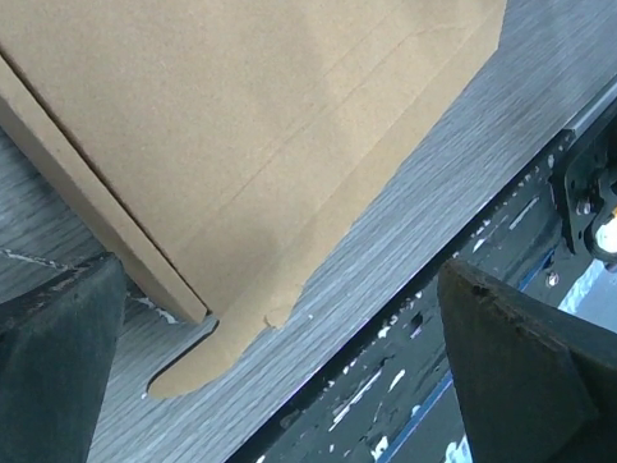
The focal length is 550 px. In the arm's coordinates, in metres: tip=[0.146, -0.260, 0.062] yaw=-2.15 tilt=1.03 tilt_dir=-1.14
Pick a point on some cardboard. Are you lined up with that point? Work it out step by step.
Cardboard: at (219, 44)
Spot straight below the gripper: (237, 257)
Gap right in the picture ≈ -0.008 m
Gap up in the picture ≈ 0.060 m
Picture right, in the arm's axes = (cos(yaw), sin(yaw)) = (cos(-2.15), sin(-2.15)) = (-0.547, -0.837)
Picture up, in the arm's axes = (-sin(yaw), cos(yaw)) = (0.837, -0.547)
Move = gap right × picture right + gap up × picture up = -0.008 × (-0.547, -0.837) + 0.060 × (0.837, -0.547) = (0.055, -0.026) m
New position = tip + move = (0.146, -0.260) + (0.055, -0.026) = (0.201, -0.286) m
Distance to move = √(0.055² + (-0.026)²) = 0.061 m
Lined up (within 0.02 m)? 0.061 ≥ 0.02, so no
